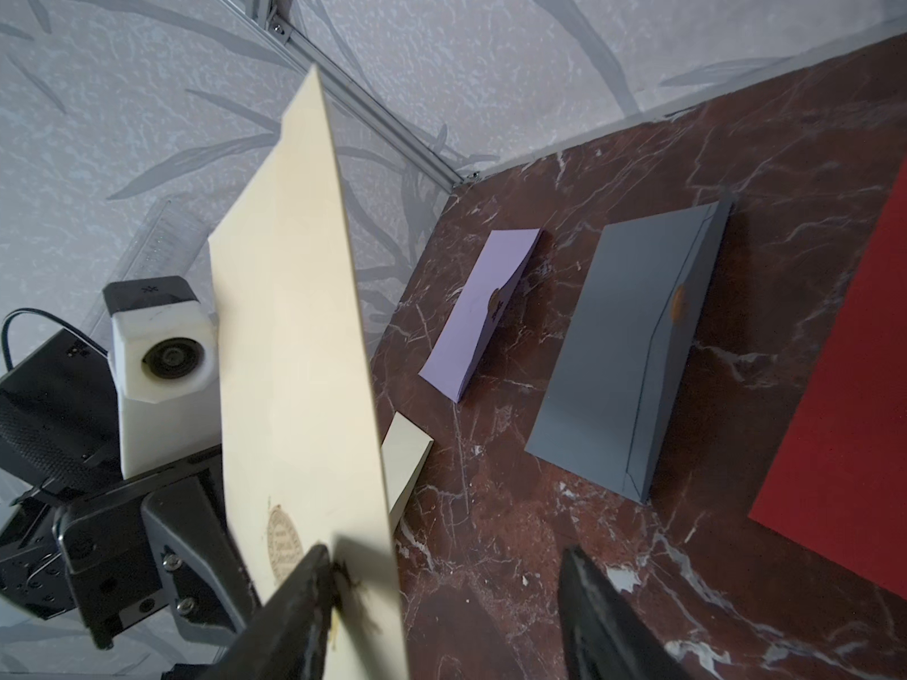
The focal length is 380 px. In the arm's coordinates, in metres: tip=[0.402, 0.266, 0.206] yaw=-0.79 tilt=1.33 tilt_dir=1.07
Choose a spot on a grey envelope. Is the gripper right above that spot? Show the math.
Grey envelope: at (604, 416)
Going straight down, the gripper lands at: (444, 560)
Gap right in the image ~ -0.036 m, after correcting for the viewing angle (in raw pixels, the point is right of the landing spot)
Gap up in the image ~ 0.134 m
Image right, in the arm's axes = (cos(yaw), sin(yaw)) = (cos(-0.79), sin(-0.79)) = (0.704, -0.710)
Image up, in the arm's axes = (-sin(yaw), cos(yaw)) = (0.710, 0.704)
Move = gap right * image right + gap up * image up = -0.036 * (0.704, -0.710) + 0.134 * (0.710, 0.704) = (0.070, 0.120) m
Target = tip + move = (0.402, 0.266) + (0.070, 0.120) = (0.472, 0.386) m
Length of the move = sqrt(0.070**2 + 0.120**2) = 0.139 m
Lined up (within 0.02 m)? 0.139 >= 0.02, so no
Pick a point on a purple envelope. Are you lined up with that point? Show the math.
Purple envelope: at (501, 260)
Going straight down, the gripper lands at: (444, 560)
Gap right in the image ~ -0.104 m, after correcting for the viewing angle (in raw pixels, the point is right of the landing spot)
Gap up in the image ~ 0.382 m
Image right, in the arm's axes = (cos(yaw), sin(yaw)) = (cos(-0.79), sin(-0.79)) = (0.704, -0.710)
Image up, in the arm's axes = (-sin(yaw), cos(yaw)) = (0.710, 0.704)
Move = gap right * image right + gap up * image up = -0.104 * (0.704, -0.710) + 0.382 * (0.710, 0.704) = (0.198, 0.343) m
Target = tip + move = (0.402, 0.266) + (0.198, 0.343) = (0.600, 0.609) m
Length of the move = sqrt(0.198**2 + 0.343**2) = 0.396 m
Lined up (within 0.02 m)? 0.396 >= 0.02, so no
